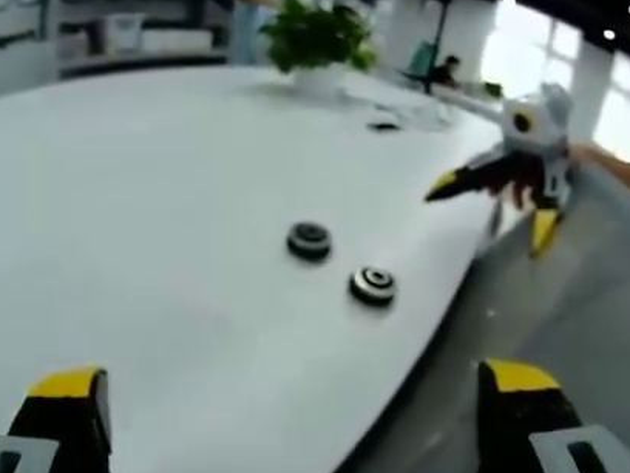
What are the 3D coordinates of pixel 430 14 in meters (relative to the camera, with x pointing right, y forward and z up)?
(1.860, 4.012, 3.355)

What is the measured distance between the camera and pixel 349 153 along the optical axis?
1.916 feet

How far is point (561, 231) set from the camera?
26.9 cm

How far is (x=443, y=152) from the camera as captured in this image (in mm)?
761

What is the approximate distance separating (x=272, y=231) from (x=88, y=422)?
0.282 m

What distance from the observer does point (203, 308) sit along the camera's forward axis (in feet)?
0.775

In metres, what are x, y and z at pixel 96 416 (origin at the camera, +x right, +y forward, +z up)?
(-0.061, 0.069, -0.053)

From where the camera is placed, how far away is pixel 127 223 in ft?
0.962

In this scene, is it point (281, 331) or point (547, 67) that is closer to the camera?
point (281, 331)

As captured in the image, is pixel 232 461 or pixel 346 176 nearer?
pixel 232 461

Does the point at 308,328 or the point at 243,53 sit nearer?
the point at 308,328

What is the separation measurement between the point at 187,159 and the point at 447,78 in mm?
4401

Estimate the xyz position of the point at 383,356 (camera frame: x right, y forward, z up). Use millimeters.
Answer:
(53, 237, -92)

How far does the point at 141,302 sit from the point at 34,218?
0.591ft

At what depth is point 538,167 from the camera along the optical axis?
0.310 meters

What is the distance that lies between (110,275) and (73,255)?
4.9 centimetres

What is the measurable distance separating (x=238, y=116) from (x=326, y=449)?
24.95 inches

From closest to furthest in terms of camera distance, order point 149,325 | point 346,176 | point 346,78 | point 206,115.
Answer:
point 149,325
point 346,176
point 206,115
point 346,78

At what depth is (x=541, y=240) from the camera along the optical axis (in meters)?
0.253

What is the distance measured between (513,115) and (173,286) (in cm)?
37.6

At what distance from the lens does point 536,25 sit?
10.909ft

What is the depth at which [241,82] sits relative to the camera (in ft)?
3.222

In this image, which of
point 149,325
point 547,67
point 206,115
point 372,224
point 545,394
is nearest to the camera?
point 545,394
